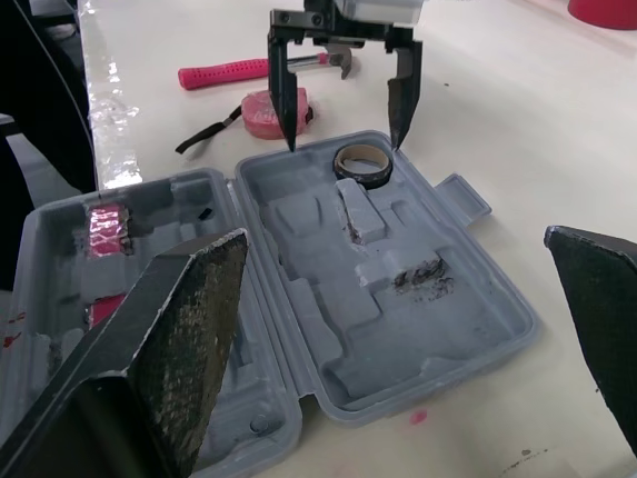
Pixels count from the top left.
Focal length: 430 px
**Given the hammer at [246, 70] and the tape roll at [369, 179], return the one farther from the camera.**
hammer

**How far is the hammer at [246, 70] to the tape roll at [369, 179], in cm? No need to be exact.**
21

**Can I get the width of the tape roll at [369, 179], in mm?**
41

